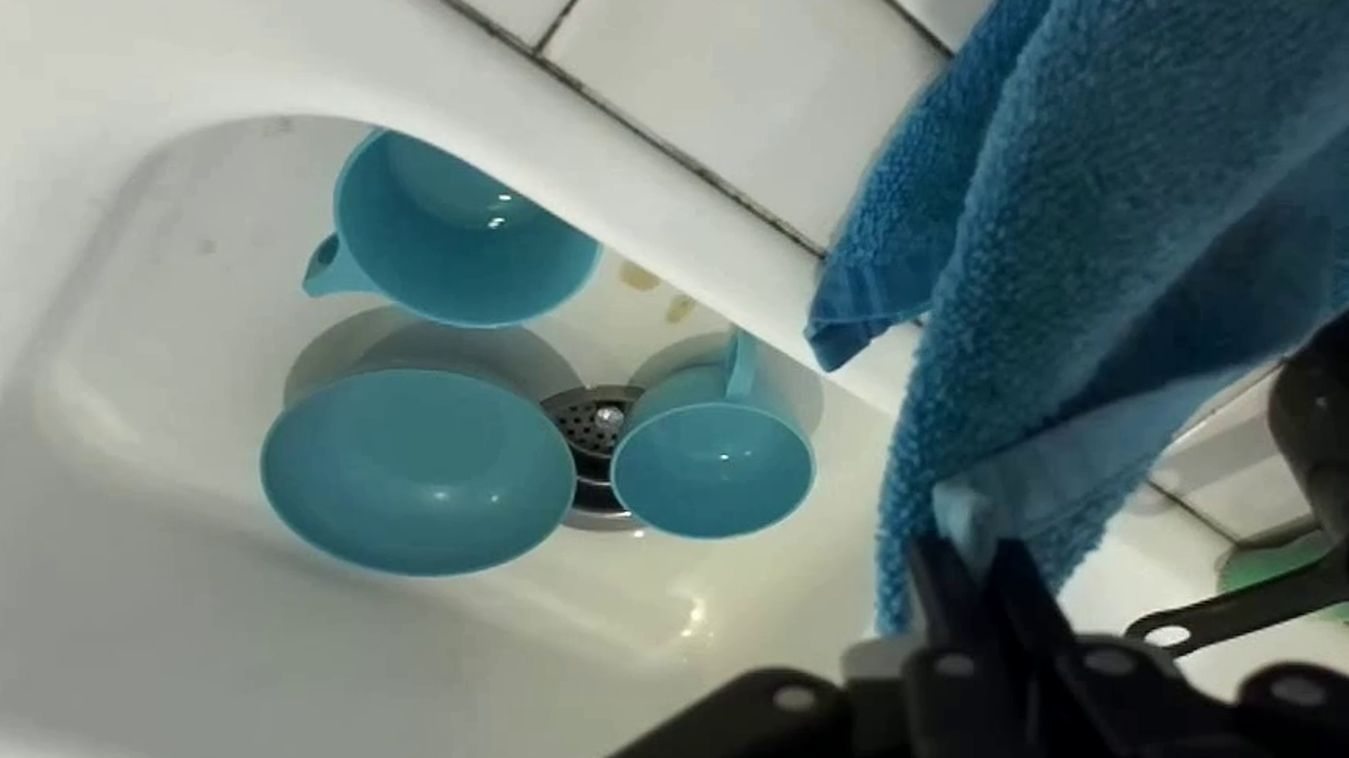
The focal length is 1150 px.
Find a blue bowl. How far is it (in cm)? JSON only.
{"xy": [416, 471], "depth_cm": 56.6}
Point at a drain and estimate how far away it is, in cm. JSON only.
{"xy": [599, 419], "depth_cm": 56.0}
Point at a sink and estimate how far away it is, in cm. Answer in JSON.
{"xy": [71, 91], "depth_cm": 24.1}
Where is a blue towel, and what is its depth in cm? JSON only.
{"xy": [1170, 170], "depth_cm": 17.7}
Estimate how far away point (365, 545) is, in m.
0.583
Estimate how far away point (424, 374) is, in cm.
51.5
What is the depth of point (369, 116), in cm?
25.0
